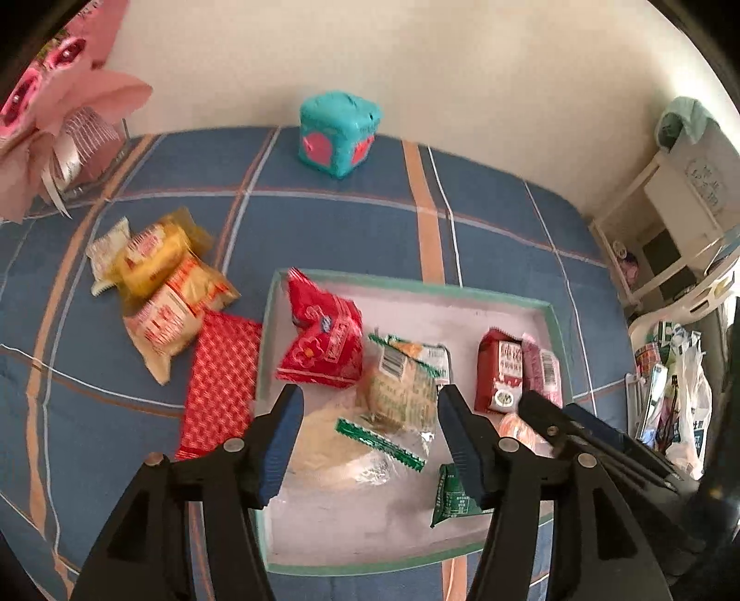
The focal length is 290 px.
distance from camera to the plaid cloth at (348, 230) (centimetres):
27.5
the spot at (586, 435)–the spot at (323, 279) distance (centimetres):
20.7
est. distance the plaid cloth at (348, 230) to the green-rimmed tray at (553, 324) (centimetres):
24.5
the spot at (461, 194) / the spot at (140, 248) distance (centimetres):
38.0
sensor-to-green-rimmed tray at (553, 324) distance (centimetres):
26.8
